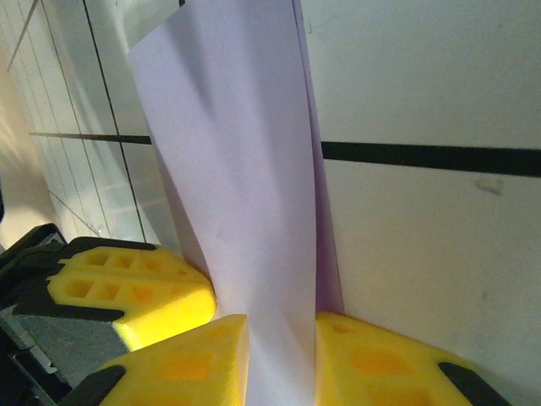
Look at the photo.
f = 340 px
[INFO] the paper seen at [237, 169]–the spot at pixel [145, 40] distance: 68 mm
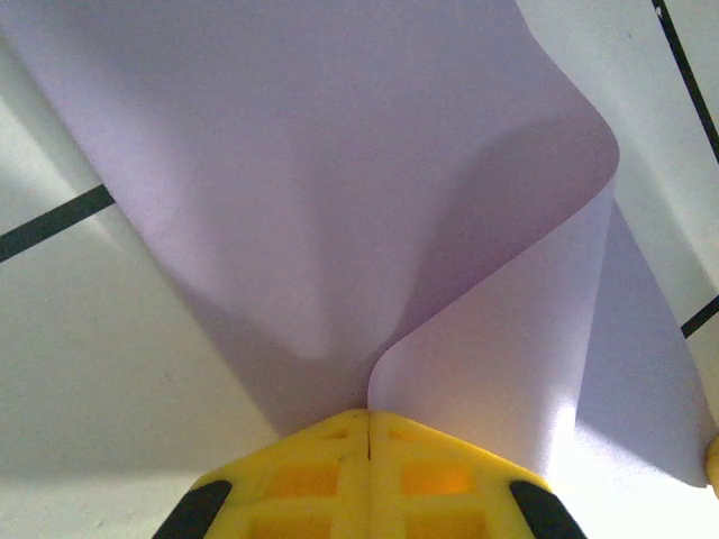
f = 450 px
[INFO] the spot at pixel [352, 305]–the spot at pixel [507, 84] distance: 63 mm
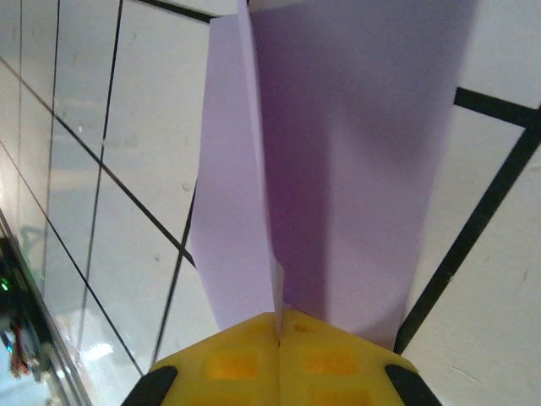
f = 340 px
[INFO] the plane seen at [338, 152]–the spot at pixel [183, 112] distance: 82 mm
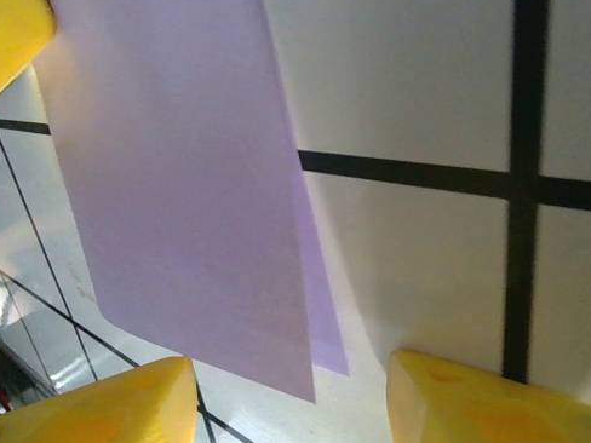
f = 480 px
[INFO] the sheet seen at [176, 138]–the spot at pixel [397, 346] distance: 65 mm
